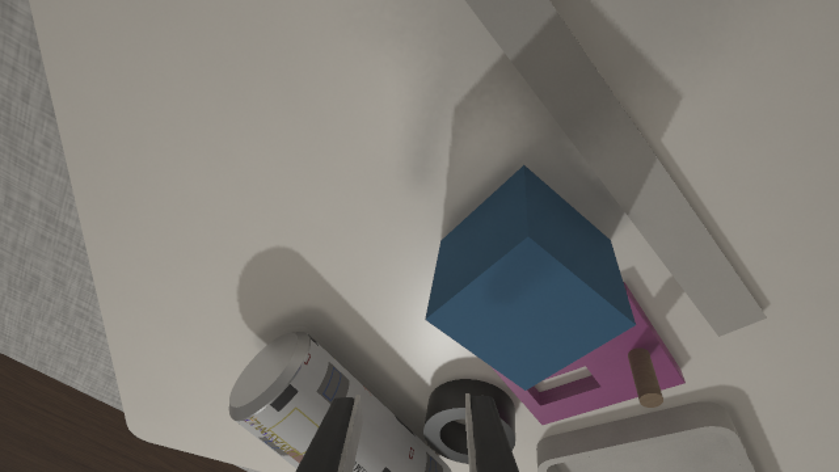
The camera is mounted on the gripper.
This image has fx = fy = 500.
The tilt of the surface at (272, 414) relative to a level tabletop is 22 deg.
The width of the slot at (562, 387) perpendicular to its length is 0.017 meters.
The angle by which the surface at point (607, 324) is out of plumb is 90 deg.
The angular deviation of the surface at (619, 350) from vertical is 90 deg.
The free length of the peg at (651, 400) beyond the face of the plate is 0.026 meters.
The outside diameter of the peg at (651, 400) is 0.010 meters.
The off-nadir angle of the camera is 35 deg.
